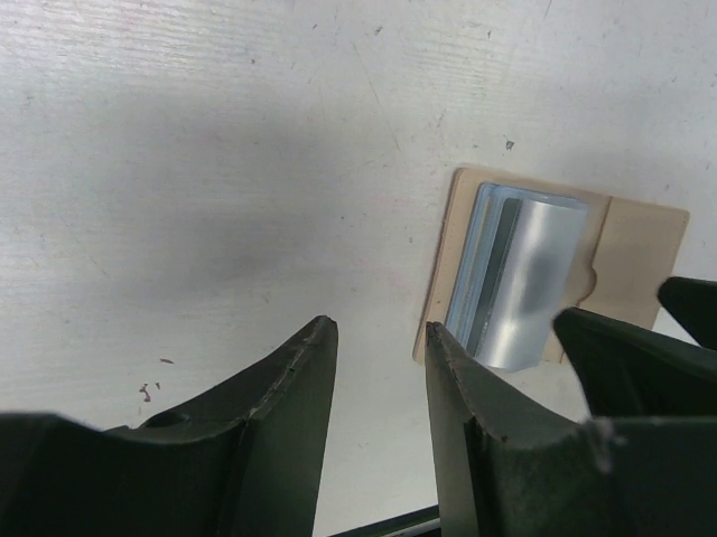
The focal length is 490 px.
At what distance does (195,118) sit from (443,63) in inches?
4.20

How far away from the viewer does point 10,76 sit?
0.524 feet

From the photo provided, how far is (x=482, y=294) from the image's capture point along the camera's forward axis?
25.4cm

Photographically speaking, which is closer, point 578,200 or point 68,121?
point 68,121

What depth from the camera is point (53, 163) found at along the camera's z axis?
171 millimetres

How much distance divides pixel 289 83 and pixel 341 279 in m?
0.09

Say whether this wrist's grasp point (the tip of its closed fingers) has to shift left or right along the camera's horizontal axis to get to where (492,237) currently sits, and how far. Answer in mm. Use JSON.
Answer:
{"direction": "right", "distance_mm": 62}

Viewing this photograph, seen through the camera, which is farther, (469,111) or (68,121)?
(469,111)

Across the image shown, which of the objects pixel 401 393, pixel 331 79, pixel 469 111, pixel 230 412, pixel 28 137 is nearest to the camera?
pixel 230 412

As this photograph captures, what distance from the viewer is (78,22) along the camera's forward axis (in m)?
0.16

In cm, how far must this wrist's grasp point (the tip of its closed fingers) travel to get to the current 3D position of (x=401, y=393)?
12.3

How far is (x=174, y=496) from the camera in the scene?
0.170 ft

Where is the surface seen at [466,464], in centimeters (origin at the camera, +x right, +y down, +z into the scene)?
(1.4, 2.5, 6.0)

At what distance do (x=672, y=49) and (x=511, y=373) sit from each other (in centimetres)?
20.7

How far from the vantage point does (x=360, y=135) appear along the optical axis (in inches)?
8.17

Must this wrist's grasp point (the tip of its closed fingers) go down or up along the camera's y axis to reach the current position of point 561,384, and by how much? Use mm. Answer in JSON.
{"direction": "down", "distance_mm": 58}

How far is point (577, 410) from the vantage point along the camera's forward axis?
328mm

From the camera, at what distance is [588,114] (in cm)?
25.0

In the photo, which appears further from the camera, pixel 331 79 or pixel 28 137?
pixel 331 79

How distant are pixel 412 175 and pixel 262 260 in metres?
0.08

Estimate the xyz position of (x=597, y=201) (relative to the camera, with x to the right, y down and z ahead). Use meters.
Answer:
(0.139, -0.039, 0.272)

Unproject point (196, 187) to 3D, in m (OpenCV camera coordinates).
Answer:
(-0.061, -0.031, 0.190)

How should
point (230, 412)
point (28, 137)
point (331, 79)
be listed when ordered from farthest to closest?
point (331, 79), point (28, 137), point (230, 412)

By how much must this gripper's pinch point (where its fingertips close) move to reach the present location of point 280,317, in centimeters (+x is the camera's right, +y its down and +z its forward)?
(-4.1, 0.3, 7.1)

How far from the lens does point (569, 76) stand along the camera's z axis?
0.781 ft

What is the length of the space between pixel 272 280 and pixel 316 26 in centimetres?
10.3

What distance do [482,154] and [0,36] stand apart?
0.19m
